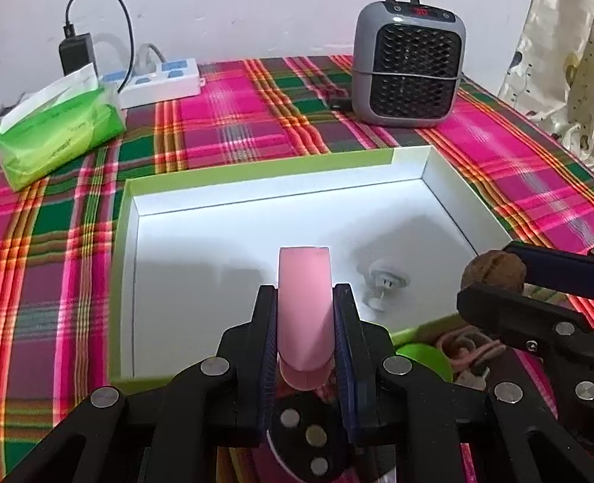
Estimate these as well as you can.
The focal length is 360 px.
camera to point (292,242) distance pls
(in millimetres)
I'd say 245 mm.
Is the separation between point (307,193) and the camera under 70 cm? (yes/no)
Yes.
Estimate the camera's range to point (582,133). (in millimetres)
Looks like 625 mm.
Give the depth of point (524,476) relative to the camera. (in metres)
Point (524,476) sits about 0.045 m away.
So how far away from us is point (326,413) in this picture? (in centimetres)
15.4 cm or so.
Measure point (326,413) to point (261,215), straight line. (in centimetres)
They're about 15.1 cm apart.
